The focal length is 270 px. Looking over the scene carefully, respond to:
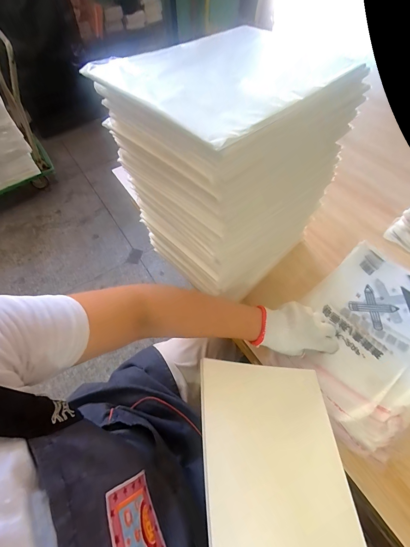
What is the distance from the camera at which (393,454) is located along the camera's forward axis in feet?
1.323

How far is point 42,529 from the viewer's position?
0.173 metres

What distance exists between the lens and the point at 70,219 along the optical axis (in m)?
1.752

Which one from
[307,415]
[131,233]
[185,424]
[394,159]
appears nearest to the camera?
[307,415]

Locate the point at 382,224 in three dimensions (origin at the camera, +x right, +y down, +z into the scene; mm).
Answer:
(431, -118, 664)

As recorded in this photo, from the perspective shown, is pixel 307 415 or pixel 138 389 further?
pixel 138 389

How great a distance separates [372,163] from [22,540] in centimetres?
86.7

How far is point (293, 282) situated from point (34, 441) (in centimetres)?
49.7

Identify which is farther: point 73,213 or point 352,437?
point 73,213

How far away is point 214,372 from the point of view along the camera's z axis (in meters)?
0.411

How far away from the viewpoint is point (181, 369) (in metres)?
0.569

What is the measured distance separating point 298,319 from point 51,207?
1856 millimetres

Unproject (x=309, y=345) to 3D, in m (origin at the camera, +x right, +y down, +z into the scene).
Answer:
(0.166, 0.115, 0.437)

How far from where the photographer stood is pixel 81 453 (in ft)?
0.734

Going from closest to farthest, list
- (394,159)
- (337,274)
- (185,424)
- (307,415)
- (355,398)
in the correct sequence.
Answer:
1. (307,415)
2. (355,398)
3. (185,424)
4. (337,274)
5. (394,159)

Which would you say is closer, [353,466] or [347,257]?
[353,466]

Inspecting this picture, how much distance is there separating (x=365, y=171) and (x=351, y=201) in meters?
0.104

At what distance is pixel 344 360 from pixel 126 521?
403 mm

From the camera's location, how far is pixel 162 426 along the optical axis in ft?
1.609

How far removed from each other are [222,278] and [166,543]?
0.299 meters

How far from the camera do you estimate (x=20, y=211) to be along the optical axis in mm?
1846

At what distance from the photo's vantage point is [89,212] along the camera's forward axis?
5.881 feet

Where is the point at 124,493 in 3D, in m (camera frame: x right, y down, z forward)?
(-0.071, 0.194, 0.243)
